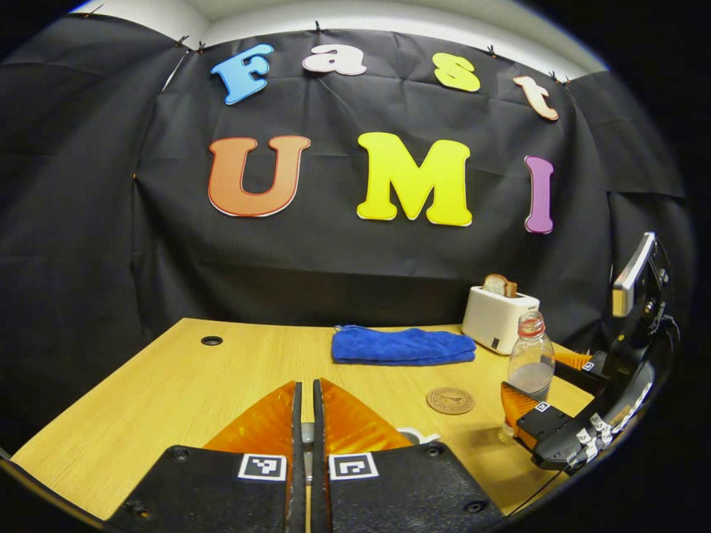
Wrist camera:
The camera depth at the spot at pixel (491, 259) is 73.2 cm.
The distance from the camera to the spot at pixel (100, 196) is 44.2 cm.
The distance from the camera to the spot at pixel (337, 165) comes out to 69.0 cm.
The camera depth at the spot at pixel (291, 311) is 70.1 cm.
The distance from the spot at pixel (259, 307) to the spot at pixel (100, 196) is 59.5 cm.
